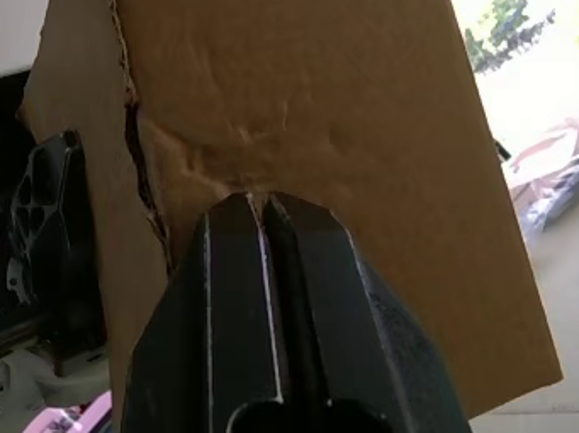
point (73,136) camera depth: 0.145 m.
3D dist point (73,136) to point (226,155): 0.055 m.
point (337,104) to point (301,107) dist: 0.007 m.
